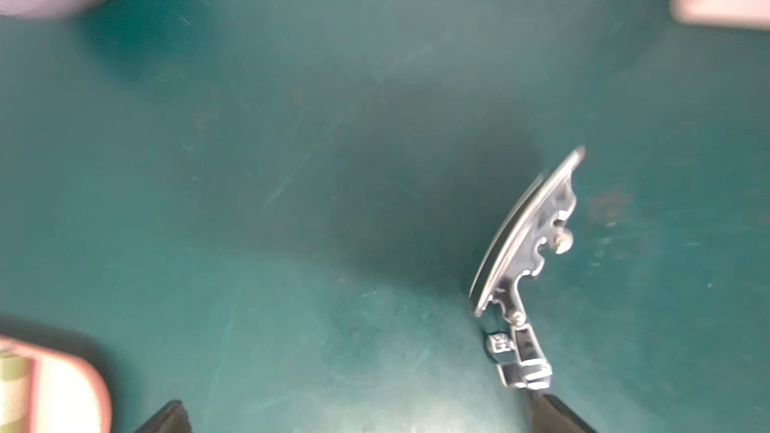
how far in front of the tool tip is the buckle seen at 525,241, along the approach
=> The gripper's remaining advance to be level with the buckle seen at 525,241 is 7.7 centimeters.
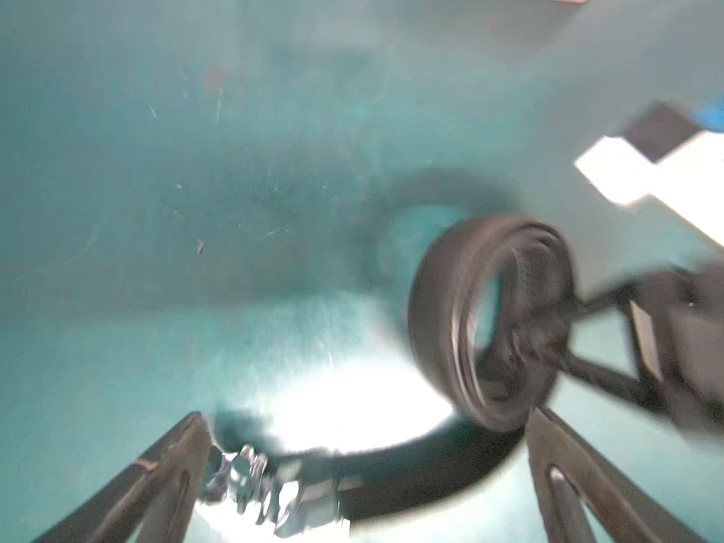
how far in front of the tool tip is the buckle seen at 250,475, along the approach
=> The gripper's remaining advance to be level with the buckle seen at 250,475 is 4.8 centimeters.
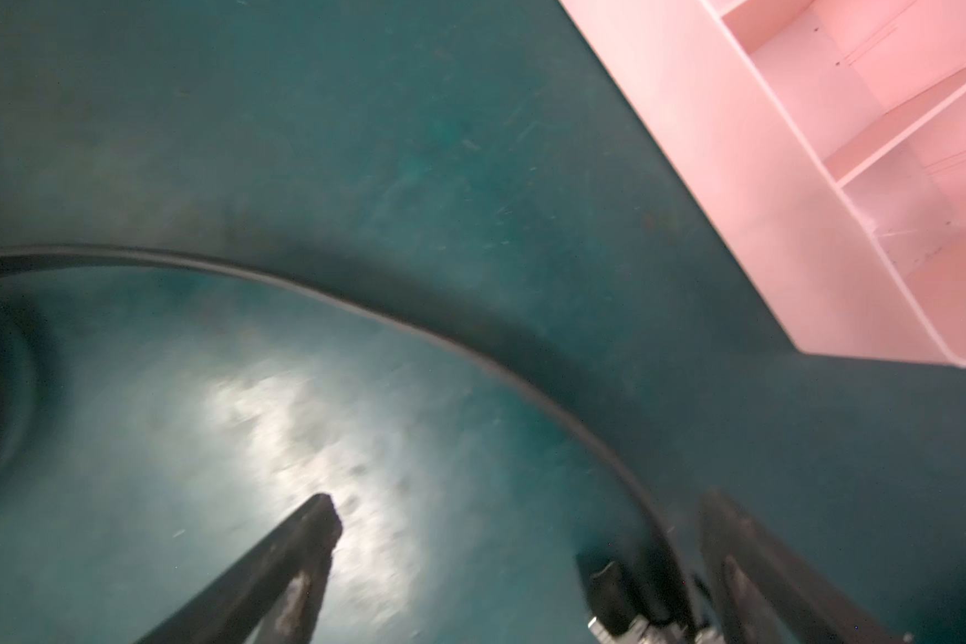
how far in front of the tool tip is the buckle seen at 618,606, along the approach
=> The gripper's remaining advance to be level with the buckle seen at 618,606 is 3.8 centimeters.
